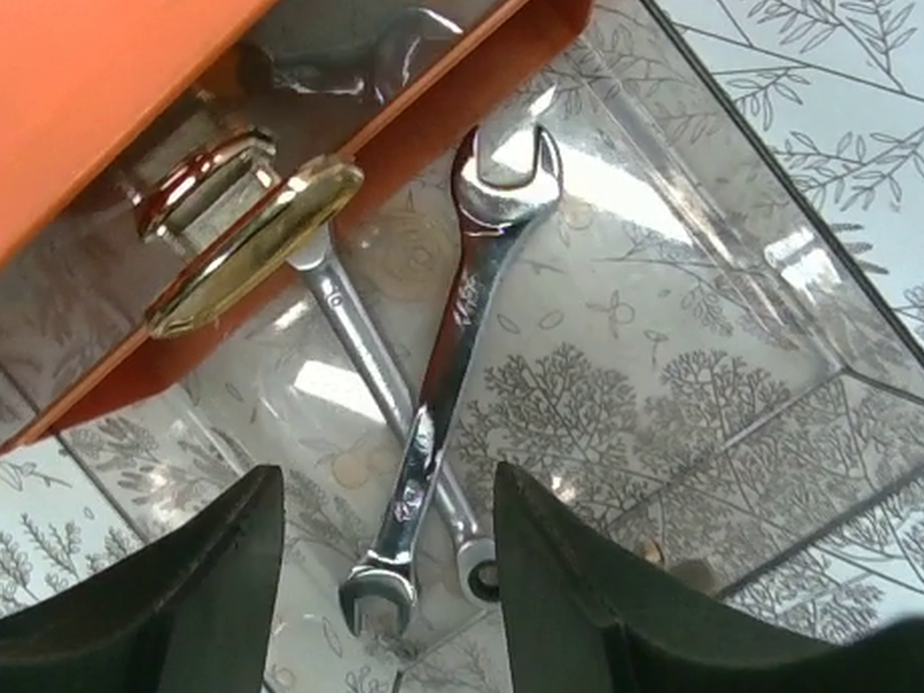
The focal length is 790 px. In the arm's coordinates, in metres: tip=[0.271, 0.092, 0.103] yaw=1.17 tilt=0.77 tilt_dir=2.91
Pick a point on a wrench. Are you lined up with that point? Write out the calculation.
Wrench: pixel (496, 212)
Where the gripper would land if lowered straight down: (435, 415)
Offset right in the image ≈ 0.016 m
Offset up in the image ≈ 0.057 m
Image right, in the arm's axes = (cos(yaw), sin(yaw)) = (cos(1.17), sin(1.17)) = (0.390, 0.921)
Image up, in the arm's axes = (-sin(yaw), cos(yaw)) = (-0.921, 0.390)
Move = offset right × image right + offset up × image up = 0.016 × (0.390, 0.921) + 0.057 × (-0.921, 0.390) = (-0.046, 0.037) m
New position = tip + move = (0.271, 0.092) + (-0.046, 0.037) = (0.225, 0.129) m
Length of the move = √((-0.046)² + 0.037²) = 0.059 m
Lined up (within 0.02 m)? 0.059 ≥ 0.02, so no
